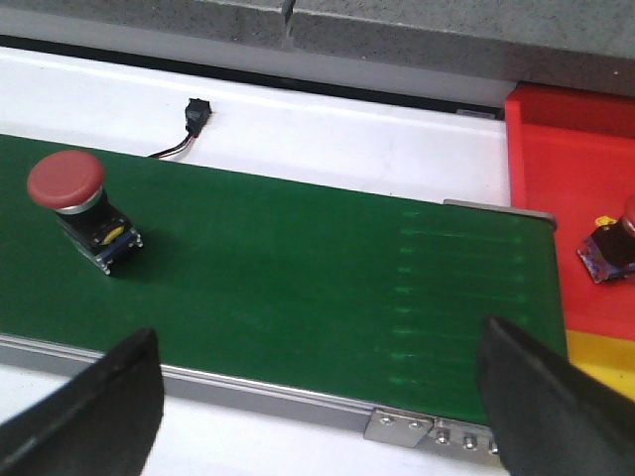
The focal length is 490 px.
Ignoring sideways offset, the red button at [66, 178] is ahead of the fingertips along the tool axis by 15cm.
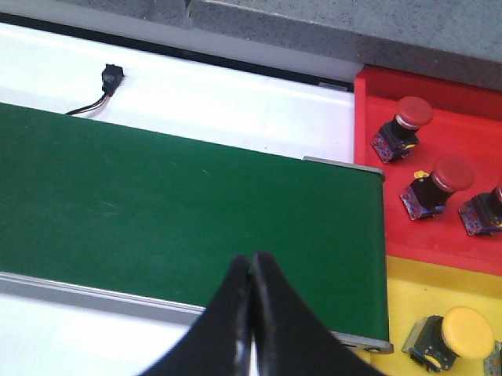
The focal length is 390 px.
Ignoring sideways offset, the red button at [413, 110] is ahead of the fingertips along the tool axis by 30cm.
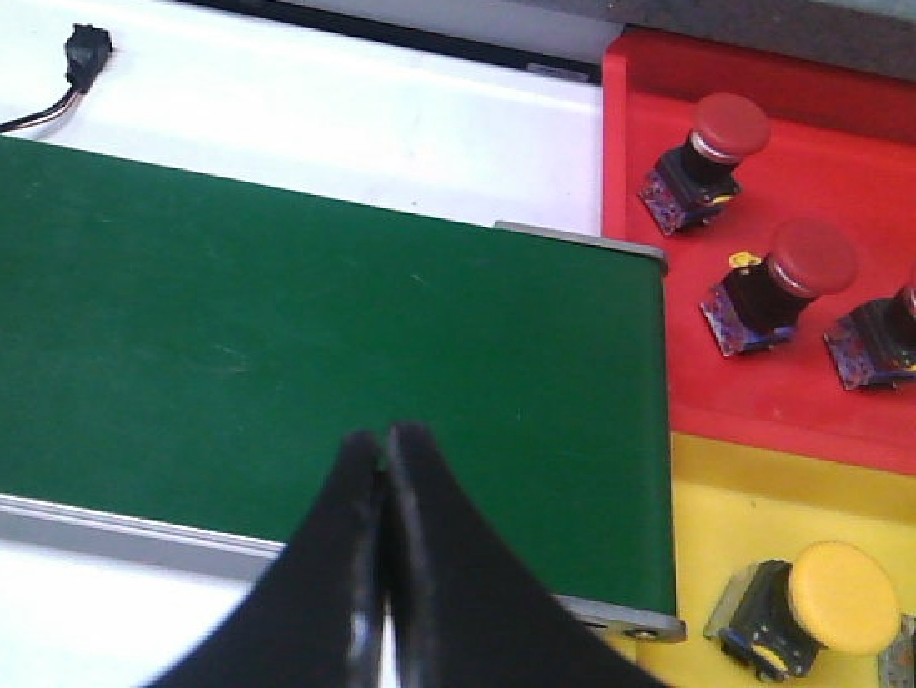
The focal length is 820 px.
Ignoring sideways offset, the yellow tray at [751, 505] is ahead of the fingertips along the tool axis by 22cm.
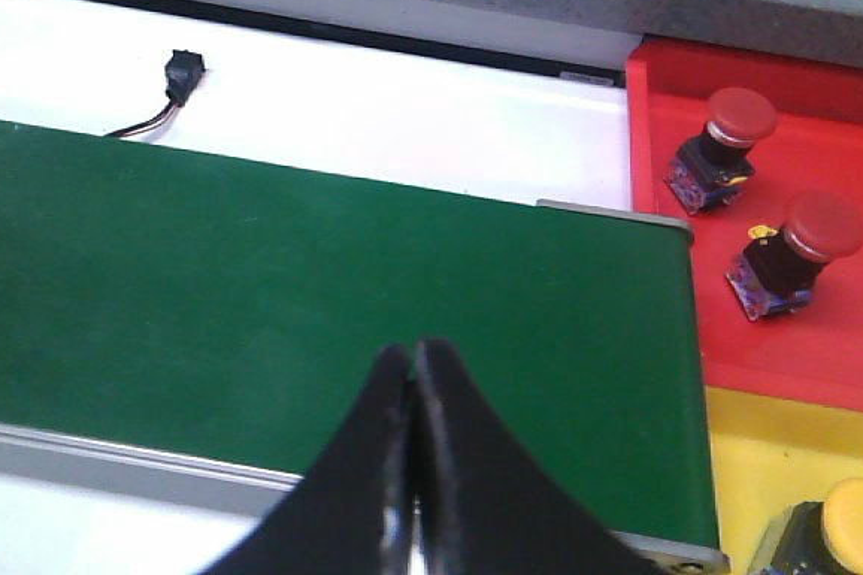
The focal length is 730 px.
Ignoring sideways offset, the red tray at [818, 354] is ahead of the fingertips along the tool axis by 25cm.
